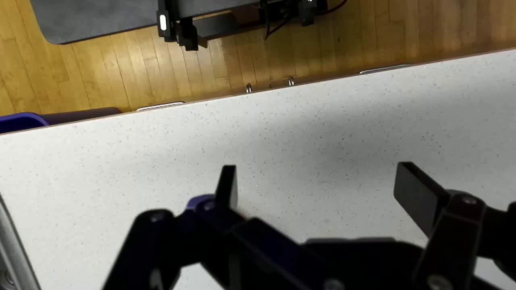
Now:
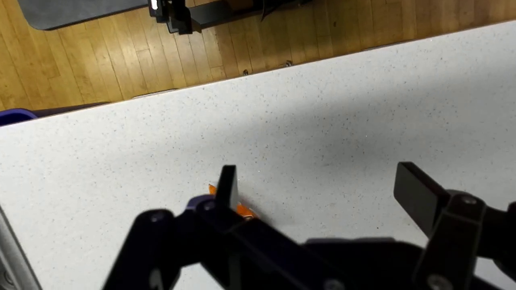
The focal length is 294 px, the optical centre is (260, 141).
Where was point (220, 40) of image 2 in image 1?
[226, 52]
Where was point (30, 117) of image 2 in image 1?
[40, 122]
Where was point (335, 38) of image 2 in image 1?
[338, 53]
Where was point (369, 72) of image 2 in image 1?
[365, 95]
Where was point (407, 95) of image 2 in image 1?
[402, 118]
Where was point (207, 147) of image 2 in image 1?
[207, 160]
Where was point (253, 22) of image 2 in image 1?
[259, 35]
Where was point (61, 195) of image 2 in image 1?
[66, 200]
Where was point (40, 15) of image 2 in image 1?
[55, 30]
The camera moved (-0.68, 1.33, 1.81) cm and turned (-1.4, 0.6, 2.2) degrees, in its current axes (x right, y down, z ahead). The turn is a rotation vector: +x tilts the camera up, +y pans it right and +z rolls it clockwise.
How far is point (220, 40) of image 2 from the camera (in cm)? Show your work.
In image 1: (226, 52)
Lens distortion: small
Without the rotation = (226, 52) rotated by (1.4, -0.6, -2.2) degrees = (219, 45)
Parallax in y = 45 − 40 = 5 px, too small to triangulate
Depth by eye ≈ 125.8 cm
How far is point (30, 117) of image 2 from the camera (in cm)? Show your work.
In image 1: (40, 122)
Lens distortion: small
Without the rotation = (40, 122) rotated by (1.4, -0.6, -2.2) degrees = (34, 123)
Parallax in y = 123 − 117 = 6 px, too small to triangulate
Depth by eye ≈ 80.4 cm
